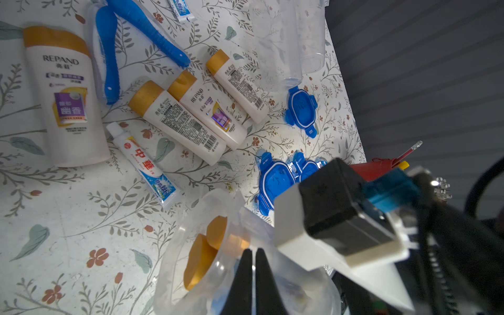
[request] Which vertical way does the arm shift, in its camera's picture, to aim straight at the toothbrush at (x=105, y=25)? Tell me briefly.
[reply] Up, as the camera sees it.
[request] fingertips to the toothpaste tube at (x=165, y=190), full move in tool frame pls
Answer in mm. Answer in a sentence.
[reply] The fingertips will meet the toothpaste tube at (x=165, y=190) after a gripper-frame move of 100 millimetres to the left, 38 millimetres down and 105 millimetres forward.
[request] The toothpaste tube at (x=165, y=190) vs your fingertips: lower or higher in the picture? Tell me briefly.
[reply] The toothpaste tube at (x=165, y=190) is higher in the picture.
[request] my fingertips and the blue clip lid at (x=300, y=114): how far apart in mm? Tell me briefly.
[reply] approx 345 millimetres
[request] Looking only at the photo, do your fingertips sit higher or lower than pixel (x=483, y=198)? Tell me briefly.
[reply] The fingertips are lower in the photo.
